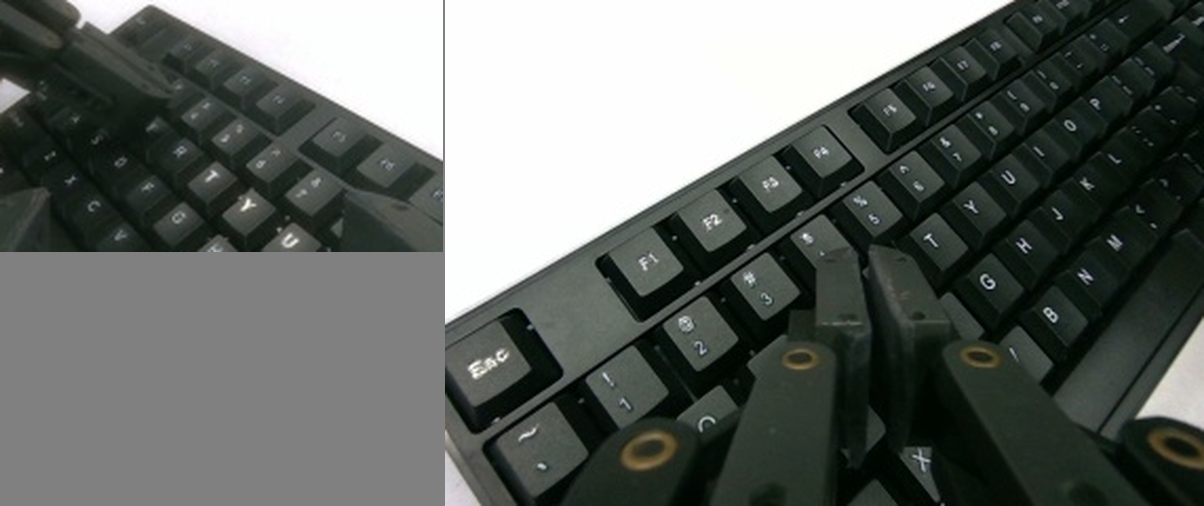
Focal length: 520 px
nearer of the keyboard located at (x=216, y=191) and the point at (x=338, y=95): The keyboard located at (x=216, y=191)
the point at (x=374, y=236) or the point at (x=228, y=54) nearer camera: The point at (x=374, y=236)
farther from viewpoint the point at (x=271, y=82) vs the point at (x=161, y=233): The point at (x=271, y=82)
lens-to-point at (x=154, y=106) distance: 192 millimetres
the point at (x=109, y=41) distance from viewpoint: 197 millimetres
the point at (x=374, y=236) ↔ the keyboard located at (x=216, y=191) distance: 93 millimetres
